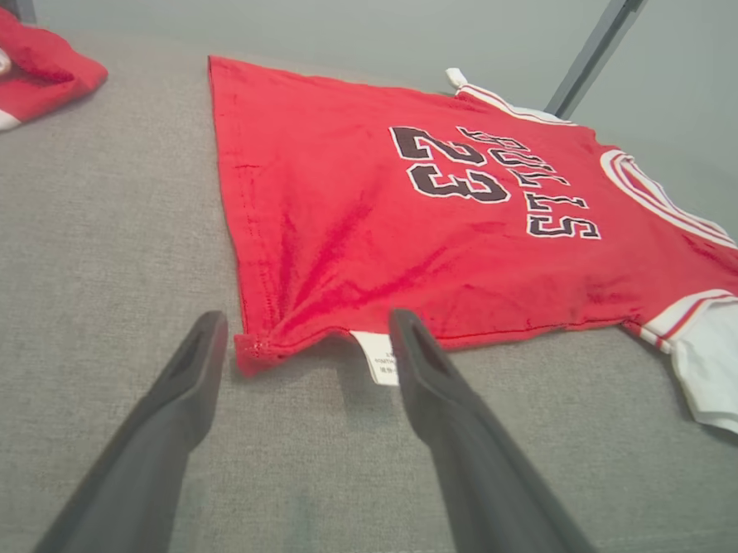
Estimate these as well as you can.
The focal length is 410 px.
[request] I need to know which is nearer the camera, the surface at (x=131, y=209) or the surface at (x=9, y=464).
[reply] The surface at (x=9, y=464) is nearer.
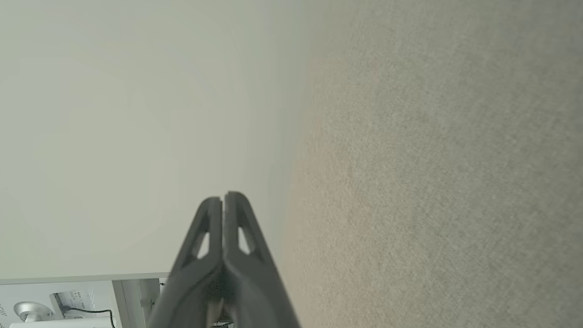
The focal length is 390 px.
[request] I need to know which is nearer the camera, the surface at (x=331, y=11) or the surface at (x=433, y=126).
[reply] The surface at (x=433, y=126) is nearer.
